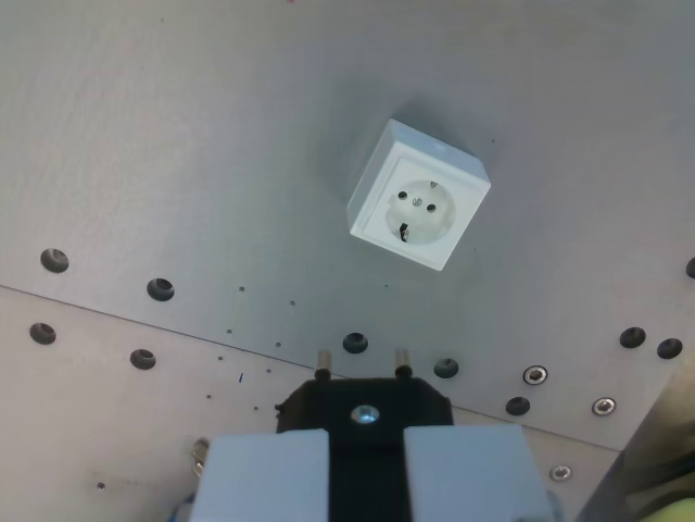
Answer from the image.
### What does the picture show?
A white power outlet sits on a grey metal surface dotted with holes and bolts, with a black and white gripper at the bottom edge.

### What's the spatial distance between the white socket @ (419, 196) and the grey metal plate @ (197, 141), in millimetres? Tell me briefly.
141 millimetres or so.

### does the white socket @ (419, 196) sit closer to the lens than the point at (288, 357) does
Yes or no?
Yes

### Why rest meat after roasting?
Resting lets the juices settle back into the meat so it stays moist when cut.

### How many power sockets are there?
Just one

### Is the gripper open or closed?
The gripper looks open, with a gap between its two prongs.

